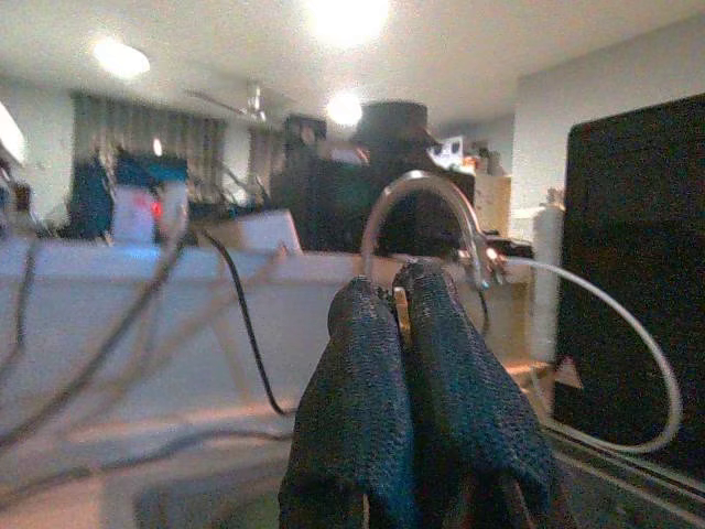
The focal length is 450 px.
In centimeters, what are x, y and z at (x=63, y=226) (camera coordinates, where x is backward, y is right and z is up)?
(-47.8, -31.6, 4.2)

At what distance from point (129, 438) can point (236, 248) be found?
234 millimetres

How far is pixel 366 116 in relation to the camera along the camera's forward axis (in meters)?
0.773

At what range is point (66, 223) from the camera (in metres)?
0.481

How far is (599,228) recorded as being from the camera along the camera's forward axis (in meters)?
0.611

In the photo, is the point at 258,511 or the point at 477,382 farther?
the point at 258,511

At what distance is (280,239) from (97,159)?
0.221m

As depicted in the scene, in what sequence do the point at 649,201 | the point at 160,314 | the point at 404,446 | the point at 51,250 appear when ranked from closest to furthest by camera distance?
the point at 404,446, the point at 51,250, the point at 160,314, the point at 649,201

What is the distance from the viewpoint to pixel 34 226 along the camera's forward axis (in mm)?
431

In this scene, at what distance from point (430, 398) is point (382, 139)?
28.57 inches

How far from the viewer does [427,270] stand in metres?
0.096

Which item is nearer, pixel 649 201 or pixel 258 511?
pixel 258 511

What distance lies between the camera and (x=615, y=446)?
1.886 feet

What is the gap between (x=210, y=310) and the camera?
0.514 meters

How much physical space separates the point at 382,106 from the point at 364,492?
77.2cm

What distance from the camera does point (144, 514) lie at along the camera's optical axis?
40.2 centimetres

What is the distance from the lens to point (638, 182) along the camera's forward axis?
1.872 ft

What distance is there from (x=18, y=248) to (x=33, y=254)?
12 mm

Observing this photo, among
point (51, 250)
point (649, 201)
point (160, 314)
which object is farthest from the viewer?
point (649, 201)

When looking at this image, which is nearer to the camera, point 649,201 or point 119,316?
point 119,316

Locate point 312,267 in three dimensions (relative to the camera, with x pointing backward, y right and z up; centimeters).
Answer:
(-57.2, -5.7, -0.3)

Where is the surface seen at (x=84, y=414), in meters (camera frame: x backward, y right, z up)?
(-0.459, -0.282, -0.155)

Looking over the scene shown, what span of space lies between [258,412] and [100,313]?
0.219 meters
